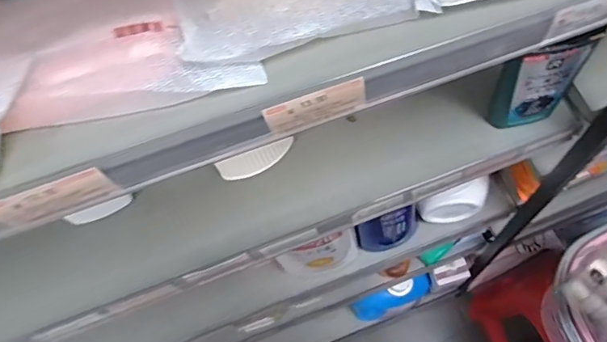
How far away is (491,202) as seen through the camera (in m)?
0.716

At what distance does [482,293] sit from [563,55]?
959mm

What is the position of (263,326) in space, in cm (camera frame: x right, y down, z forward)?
(-5.9, 26.6, 91.0)

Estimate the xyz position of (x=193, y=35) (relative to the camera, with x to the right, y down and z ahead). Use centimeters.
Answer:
(-5.1, -6.7, 25.6)

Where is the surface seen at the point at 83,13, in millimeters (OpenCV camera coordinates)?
(-101, -76, 257)

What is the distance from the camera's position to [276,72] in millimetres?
291

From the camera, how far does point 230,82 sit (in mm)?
273

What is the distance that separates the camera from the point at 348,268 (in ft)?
2.360

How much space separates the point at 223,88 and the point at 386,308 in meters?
0.970

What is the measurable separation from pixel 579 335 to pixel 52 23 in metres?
0.702

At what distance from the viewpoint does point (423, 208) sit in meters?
0.691

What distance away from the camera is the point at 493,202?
2.356 feet

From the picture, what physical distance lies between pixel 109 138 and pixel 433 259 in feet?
2.430

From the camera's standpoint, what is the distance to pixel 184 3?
0.860 feet

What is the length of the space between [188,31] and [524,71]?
280 millimetres

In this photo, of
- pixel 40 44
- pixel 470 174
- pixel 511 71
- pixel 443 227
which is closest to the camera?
pixel 40 44

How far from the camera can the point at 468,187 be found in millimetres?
665

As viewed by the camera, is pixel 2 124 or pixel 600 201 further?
pixel 600 201

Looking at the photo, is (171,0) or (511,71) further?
(511,71)

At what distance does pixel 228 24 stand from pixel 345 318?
1088 mm

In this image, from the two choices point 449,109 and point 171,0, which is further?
point 449,109

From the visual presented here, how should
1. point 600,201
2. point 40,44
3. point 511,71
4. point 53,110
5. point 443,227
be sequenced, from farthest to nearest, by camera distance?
1. point 600,201
2. point 443,227
3. point 511,71
4. point 53,110
5. point 40,44

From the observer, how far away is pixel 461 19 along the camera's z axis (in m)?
0.283
